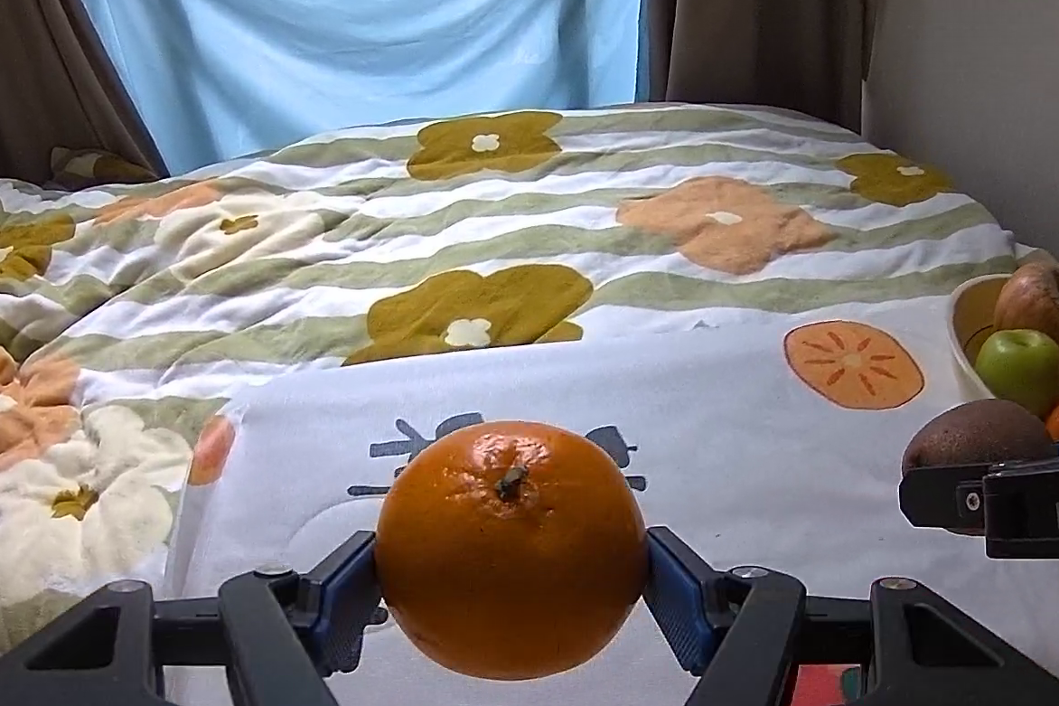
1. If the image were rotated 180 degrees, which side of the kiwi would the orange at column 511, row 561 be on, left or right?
right
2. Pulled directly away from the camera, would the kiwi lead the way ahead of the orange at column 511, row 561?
yes
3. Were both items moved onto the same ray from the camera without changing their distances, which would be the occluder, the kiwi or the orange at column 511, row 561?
the orange
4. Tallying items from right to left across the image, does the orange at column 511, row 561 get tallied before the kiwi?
no
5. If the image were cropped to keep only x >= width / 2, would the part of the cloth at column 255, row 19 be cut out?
yes
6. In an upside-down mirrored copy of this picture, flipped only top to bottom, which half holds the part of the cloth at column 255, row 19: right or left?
left
